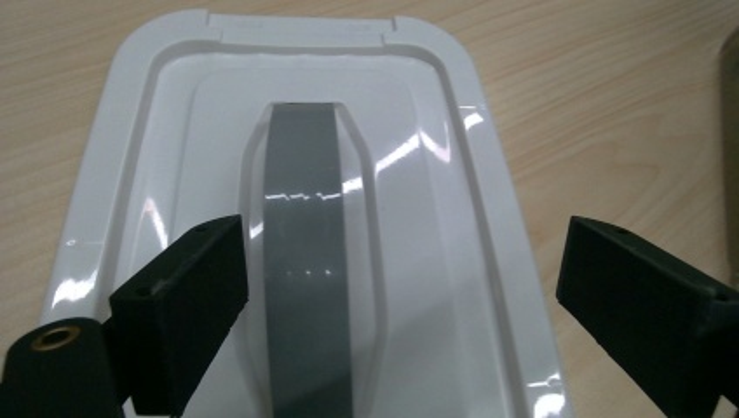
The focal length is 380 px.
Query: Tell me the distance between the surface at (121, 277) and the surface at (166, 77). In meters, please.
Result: ~0.095 meters
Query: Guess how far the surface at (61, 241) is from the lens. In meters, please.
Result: About 0.138 meters.
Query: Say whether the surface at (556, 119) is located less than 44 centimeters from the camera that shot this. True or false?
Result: True
